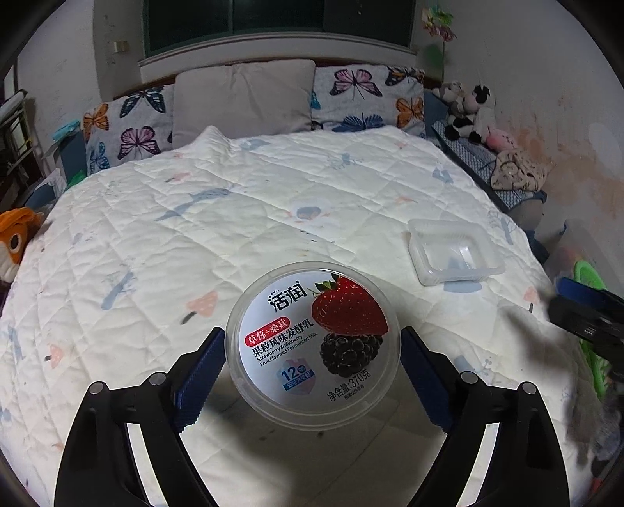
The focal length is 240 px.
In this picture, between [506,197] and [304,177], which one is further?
[506,197]

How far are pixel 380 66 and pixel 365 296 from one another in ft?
3.641

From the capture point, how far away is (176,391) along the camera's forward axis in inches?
2.46

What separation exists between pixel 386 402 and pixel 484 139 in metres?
1.216

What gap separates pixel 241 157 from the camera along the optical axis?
301 mm

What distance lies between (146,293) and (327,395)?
16.2cm

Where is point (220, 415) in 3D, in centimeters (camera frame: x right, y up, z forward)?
(-5.3, -8.8, 11.4)

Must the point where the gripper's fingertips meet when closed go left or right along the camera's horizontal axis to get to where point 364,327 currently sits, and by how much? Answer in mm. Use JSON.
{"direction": "right", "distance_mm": 26}

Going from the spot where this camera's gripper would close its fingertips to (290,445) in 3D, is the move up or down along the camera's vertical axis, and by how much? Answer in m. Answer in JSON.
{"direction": "down", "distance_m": 0.065}

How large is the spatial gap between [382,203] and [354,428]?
0.212m

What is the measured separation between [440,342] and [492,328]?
0.058 m

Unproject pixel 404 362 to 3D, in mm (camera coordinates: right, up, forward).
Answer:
(44, -46, 100)

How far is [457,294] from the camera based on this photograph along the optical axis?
17.3cm

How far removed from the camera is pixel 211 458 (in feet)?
0.315

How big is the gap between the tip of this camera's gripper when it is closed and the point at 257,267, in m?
0.074

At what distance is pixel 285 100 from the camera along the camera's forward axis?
76.4 cm

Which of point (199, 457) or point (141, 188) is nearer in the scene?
point (199, 457)

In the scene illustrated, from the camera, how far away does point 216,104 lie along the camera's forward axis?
722 mm

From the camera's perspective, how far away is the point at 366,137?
0.369 meters

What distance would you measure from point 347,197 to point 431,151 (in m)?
0.245

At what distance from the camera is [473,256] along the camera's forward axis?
20.0 centimetres

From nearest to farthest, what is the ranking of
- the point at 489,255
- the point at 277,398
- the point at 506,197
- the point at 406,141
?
the point at 277,398, the point at 489,255, the point at 406,141, the point at 506,197

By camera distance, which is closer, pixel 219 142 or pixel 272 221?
pixel 272 221

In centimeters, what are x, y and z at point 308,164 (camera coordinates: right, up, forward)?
(-0.3, 12.9, 29.0)

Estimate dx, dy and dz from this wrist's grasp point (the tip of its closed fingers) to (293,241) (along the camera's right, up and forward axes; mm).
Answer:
(-15, 55, 72)

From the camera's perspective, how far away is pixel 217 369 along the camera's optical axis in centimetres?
9.5

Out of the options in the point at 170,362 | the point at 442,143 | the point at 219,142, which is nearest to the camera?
the point at 170,362
